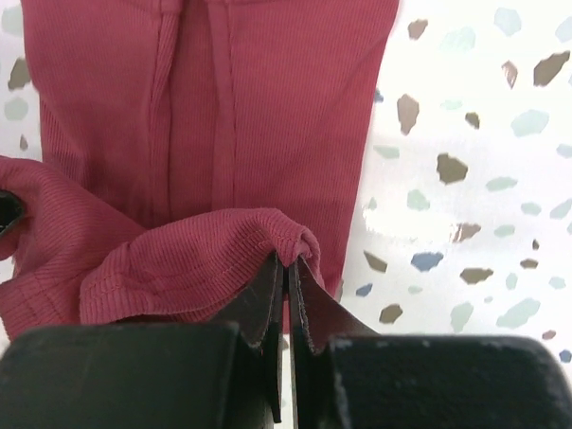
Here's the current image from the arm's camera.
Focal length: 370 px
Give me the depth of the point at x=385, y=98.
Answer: 20.0 cm
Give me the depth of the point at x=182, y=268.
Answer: 14.3 cm
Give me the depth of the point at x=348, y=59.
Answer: 18.8 cm
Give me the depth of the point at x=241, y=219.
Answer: 13.8 cm
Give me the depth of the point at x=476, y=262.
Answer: 22.4 cm
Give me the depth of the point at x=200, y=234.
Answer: 14.2 cm
